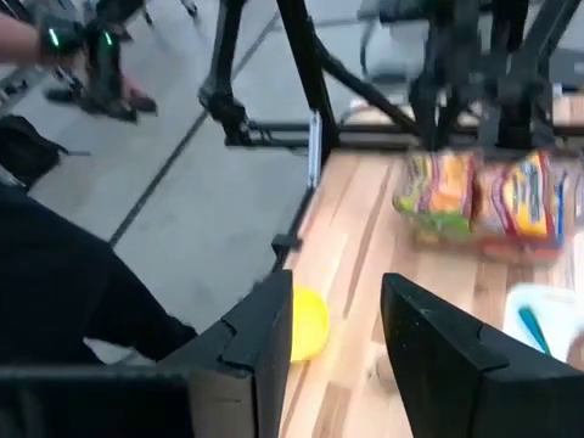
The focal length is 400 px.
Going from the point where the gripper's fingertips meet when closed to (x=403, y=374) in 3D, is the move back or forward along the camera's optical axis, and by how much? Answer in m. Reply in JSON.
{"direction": "back", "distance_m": 0.020}

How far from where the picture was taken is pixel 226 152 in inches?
90.44

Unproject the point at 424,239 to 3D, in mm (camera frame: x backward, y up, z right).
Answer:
(-632, -32, 213)

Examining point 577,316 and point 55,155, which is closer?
point 577,316

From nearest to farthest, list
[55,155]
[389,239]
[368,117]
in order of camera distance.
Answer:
1. [389,239]
2. [368,117]
3. [55,155]

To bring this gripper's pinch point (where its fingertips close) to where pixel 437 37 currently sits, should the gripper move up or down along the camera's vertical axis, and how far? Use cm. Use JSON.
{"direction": "up", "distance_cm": 22.8}

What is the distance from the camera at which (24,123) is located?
2.645m

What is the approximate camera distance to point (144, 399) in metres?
0.036

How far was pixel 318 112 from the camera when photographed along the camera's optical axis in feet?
2.623

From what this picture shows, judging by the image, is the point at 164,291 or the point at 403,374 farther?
the point at 164,291

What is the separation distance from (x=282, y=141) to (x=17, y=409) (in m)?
0.915

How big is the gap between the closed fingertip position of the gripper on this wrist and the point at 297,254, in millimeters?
621

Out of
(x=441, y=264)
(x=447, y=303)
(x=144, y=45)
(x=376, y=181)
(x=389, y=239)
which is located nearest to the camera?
(x=447, y=303)

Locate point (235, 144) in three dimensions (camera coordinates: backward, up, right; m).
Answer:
(-0.980, 0.184, -0.138)

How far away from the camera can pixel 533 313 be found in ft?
1.699

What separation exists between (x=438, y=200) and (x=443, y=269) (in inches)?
4.90

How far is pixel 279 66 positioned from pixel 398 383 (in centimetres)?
286.5

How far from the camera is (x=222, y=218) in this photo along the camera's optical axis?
197.2 cm

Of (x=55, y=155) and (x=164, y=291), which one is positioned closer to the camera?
(x=164, y=291)

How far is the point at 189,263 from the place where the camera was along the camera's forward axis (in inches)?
72.63

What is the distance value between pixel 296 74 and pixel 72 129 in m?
1.757

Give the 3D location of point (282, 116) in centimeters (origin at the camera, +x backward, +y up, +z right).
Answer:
(-235.0, 60.8, -5.2)

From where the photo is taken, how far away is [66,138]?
2.961 m

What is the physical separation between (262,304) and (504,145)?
0.742 m

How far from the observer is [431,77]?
0.457 m

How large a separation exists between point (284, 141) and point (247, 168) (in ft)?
4.101

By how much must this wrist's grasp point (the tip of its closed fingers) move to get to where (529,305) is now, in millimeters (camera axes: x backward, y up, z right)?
(-406, -97, 304)
